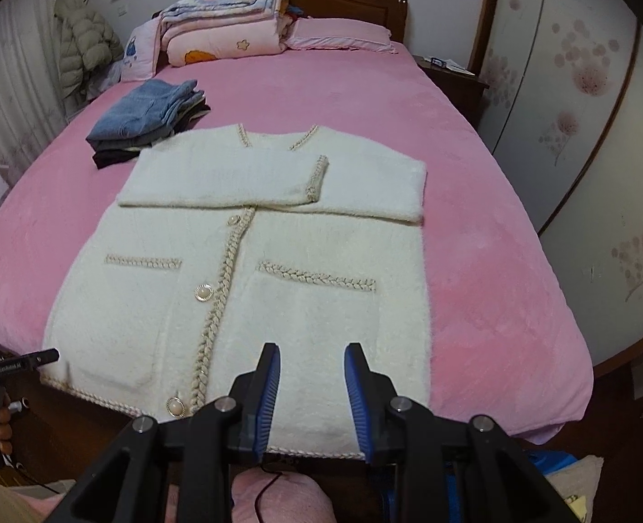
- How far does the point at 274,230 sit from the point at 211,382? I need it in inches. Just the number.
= 8.7
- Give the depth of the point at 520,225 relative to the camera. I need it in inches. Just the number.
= 17.4
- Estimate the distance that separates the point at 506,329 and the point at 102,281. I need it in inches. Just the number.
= 22.4
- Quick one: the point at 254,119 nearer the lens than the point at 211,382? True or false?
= false
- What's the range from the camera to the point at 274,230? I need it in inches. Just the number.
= 15.2
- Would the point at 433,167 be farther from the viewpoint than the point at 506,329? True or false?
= true
